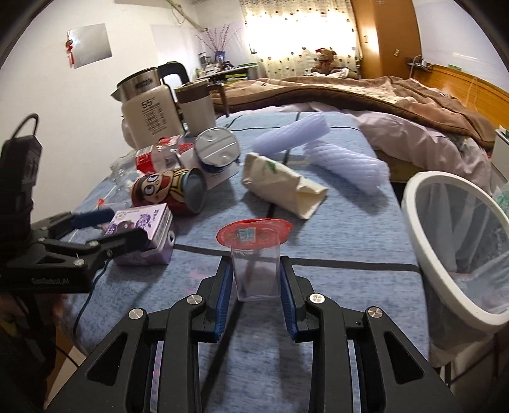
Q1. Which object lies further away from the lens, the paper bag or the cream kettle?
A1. The cream kettle

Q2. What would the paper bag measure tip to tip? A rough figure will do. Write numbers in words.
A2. Three inches

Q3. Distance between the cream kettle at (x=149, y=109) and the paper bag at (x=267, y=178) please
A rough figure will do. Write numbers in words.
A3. Fifteen inches

